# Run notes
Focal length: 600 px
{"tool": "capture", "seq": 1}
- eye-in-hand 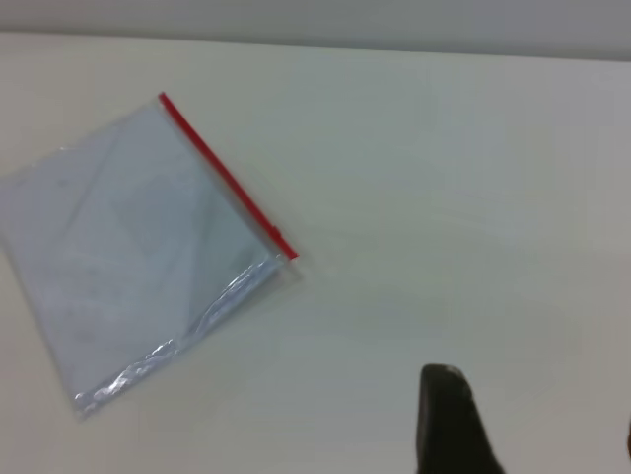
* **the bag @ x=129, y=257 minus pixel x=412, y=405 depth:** 11.3 cm.
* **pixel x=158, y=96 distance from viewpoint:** 72.9 cm.
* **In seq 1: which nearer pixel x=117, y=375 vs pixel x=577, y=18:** Pixel x=117, y=375.
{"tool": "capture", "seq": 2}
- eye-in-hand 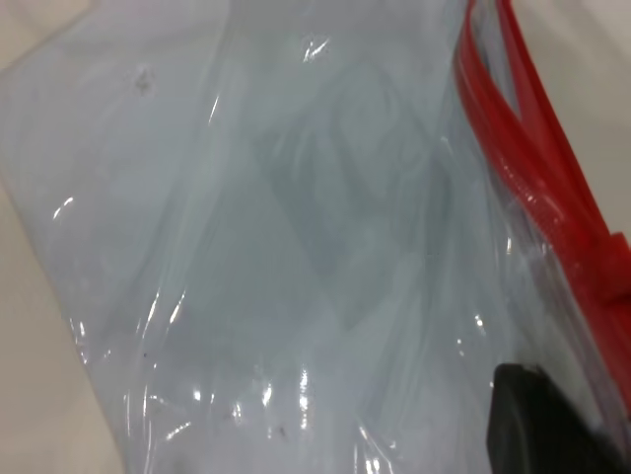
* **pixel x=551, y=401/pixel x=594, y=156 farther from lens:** Pixel x=594, y=156.
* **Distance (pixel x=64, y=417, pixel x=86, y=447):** 1.8 cm.
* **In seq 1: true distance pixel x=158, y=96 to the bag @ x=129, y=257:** 22.9 cm.
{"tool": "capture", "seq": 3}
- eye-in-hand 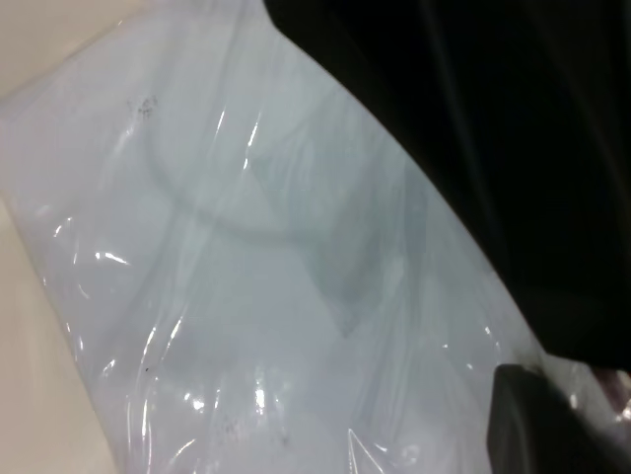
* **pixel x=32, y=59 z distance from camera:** 33.0 cm.
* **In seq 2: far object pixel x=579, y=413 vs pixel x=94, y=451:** Pixel x=94, y=451.
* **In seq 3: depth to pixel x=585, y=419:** 11.7 cm.
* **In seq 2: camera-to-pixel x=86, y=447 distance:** 26.9 cm.
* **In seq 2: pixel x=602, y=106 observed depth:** 24.7 cm.
